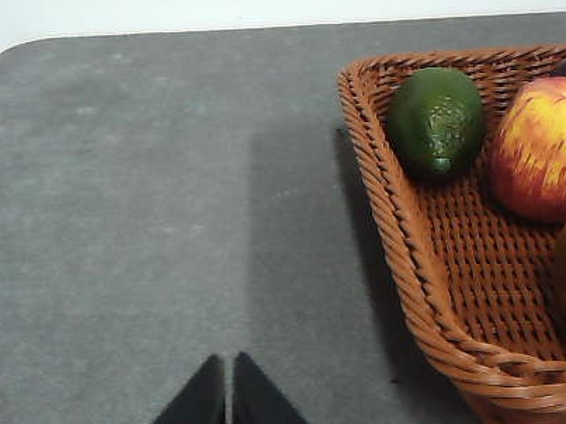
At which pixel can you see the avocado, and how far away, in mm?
(437, 121), 363 mm

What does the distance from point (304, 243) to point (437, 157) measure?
0.087m

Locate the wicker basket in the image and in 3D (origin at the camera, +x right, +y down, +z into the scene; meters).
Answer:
(430, 289), at (0.051, 0.027, 0.229)

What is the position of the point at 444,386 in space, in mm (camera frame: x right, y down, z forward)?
(67, 73, 271)

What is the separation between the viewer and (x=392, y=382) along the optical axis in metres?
0.273

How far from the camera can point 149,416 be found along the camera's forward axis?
10.12 inches

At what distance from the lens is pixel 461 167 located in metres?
0.371

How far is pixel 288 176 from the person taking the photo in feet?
1.392

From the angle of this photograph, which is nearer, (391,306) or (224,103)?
(391,306)

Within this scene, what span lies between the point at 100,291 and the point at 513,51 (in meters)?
0.304

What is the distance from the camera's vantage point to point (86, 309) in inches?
12.32

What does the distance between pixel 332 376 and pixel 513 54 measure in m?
0.267

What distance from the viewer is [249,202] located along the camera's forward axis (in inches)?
15.63

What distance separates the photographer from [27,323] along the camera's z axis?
11.96 inches

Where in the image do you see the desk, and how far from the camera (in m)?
(80, 247), 0.357 m

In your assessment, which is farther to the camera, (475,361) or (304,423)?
(475,361)

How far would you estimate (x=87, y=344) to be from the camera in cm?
29.2

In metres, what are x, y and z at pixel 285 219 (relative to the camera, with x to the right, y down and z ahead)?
(0.002, 0.005, 0.381)

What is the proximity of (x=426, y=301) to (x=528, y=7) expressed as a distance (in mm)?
583

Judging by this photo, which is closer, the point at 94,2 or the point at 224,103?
the point at 224,103
